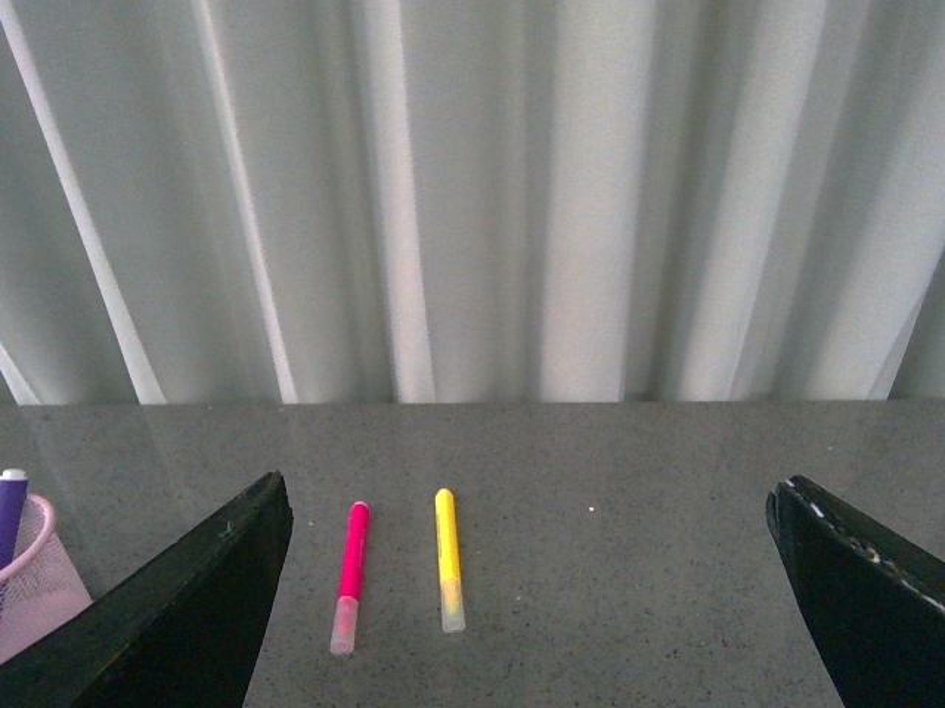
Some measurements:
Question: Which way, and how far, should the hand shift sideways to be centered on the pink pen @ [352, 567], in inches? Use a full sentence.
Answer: The sideways correction needed to align the end effector with the pink pen @ [352, 567] is 3.9 inches to the left.

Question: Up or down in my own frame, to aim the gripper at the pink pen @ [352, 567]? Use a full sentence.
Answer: To aim directly at the pink pen @ [352, 567], the end effector must shift, in its own frame, down.

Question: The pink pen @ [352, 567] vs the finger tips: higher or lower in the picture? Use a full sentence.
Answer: The pink pen @ [352, 567] is lower in the picture.

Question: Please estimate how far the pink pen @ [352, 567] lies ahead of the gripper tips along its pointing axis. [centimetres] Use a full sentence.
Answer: Along the gripper's pointing direction, the pink pen @ [352, 567] lies ahead of the fingertips by 22.6 centimetres.

